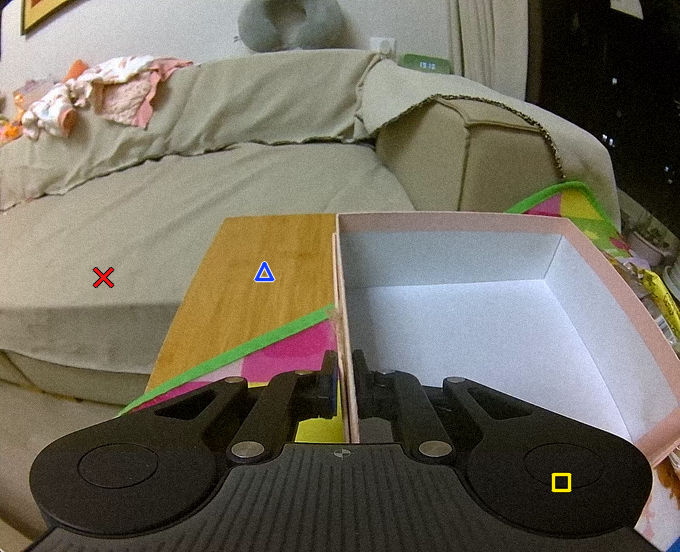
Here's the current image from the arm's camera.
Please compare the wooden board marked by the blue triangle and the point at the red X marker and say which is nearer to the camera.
the wooden board marked by the blue triangle

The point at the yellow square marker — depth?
~4.2 centimetres

